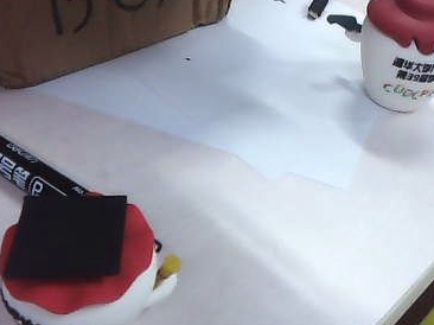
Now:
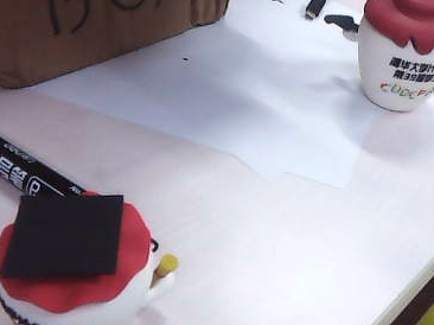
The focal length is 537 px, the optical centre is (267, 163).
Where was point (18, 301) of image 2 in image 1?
[21, 302]
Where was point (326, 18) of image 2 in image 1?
[328, 18]
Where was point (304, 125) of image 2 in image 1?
[306, 125]
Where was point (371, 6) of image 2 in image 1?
[374, 6]
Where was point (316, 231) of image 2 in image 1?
[318, 232]
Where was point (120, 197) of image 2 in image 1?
[123, 198]
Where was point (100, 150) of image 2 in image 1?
[102, 150]
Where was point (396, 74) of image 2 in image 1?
[399, 74]
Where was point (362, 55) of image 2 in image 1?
[364, 55]
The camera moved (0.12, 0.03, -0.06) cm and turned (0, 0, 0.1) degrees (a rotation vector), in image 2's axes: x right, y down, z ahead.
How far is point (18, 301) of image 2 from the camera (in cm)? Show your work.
Same point in image 1: (21, 302)
Lens distortion: small
Corrected for the turn = (21, 302) rotated by (0, 0, -0.1) degrees = (21, 302)
Disparity in x = 21 − 18 = 3 px, too small to triangulate
Depth ≈ 17.4 cm
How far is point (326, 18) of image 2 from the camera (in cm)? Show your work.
Same point in image 1: (328, 18)
Lens distortion: small
Corrected for the turn = (328, 18) rotated by (0, 0, -0.1) degrees = (328, 18)
Disparity in x = 328 − 326 = 2 px, too small to triangulate
Depth ≈ 42.8 cm
